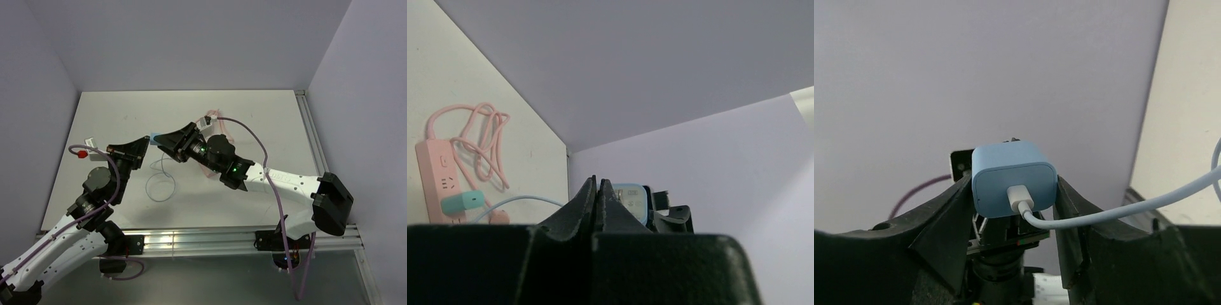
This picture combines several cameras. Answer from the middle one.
> Side of the power strip near 432,174 with respect to the end effector: left or right?
Left
> How far should the end effector advance along its axis to be level with the teal adapter near 461,202 (millimeters)?
About 93 millimeters
> In which direction and by how much should the end effector translate sideways to align with the teal adapter near 461,202 (millimeters)?
Left by 216 millimeters
> How far ahead of the fingertips is the power strip near 432,174, measured along the gripper's pointing direction (millimeters)?
About 131 millimeters
